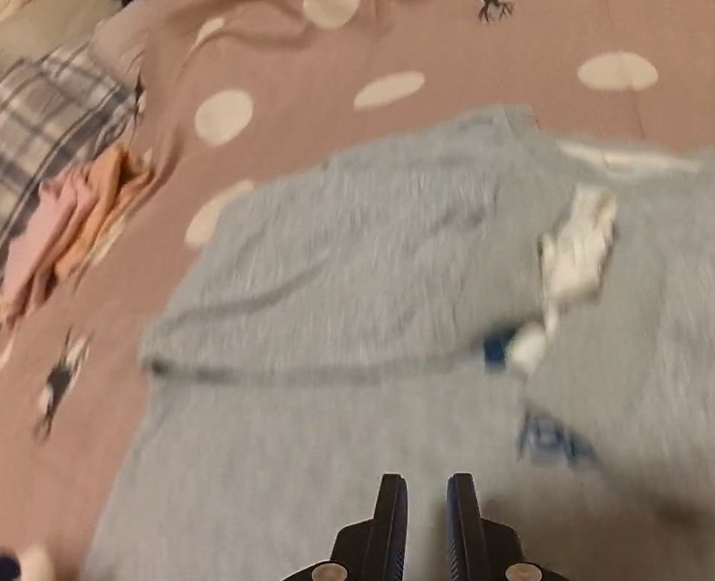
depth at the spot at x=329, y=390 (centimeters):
19.5
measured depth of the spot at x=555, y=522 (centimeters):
12.3
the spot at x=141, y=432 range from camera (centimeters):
23.2
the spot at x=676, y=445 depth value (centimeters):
11.3
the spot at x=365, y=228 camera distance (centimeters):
25.0
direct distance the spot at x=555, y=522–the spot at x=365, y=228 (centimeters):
17.7
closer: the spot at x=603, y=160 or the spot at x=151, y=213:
spot at x=603, y=160
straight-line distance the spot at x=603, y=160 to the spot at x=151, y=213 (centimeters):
39.6
